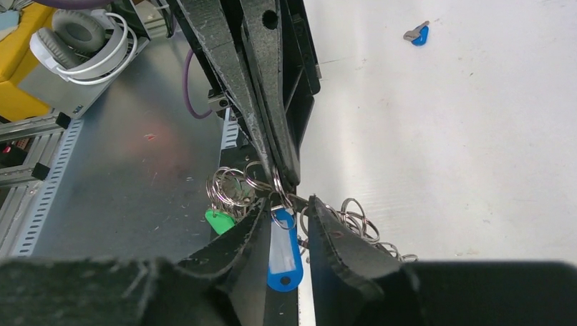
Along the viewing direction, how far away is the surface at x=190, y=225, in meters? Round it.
0.46 meters from the camera.
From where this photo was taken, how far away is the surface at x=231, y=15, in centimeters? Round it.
Close to 15 centimeters.
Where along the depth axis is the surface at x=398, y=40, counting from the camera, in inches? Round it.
21 inches from the camera.
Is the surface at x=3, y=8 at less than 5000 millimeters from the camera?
yes
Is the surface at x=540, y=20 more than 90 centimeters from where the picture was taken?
no
